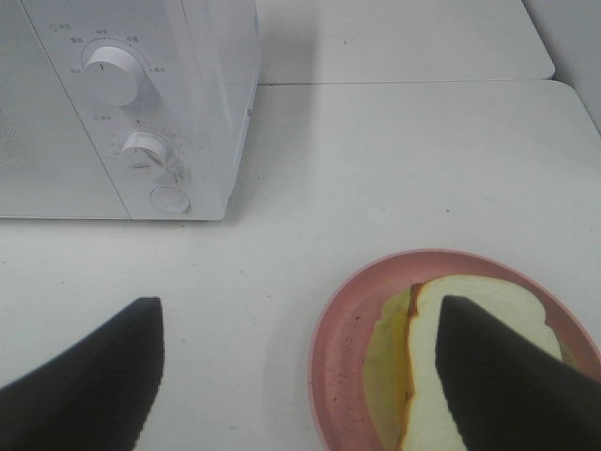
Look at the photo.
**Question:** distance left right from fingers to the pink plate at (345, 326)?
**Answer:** Right by 40 millimetres

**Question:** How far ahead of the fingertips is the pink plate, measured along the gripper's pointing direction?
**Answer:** Approximately 217 millimetres

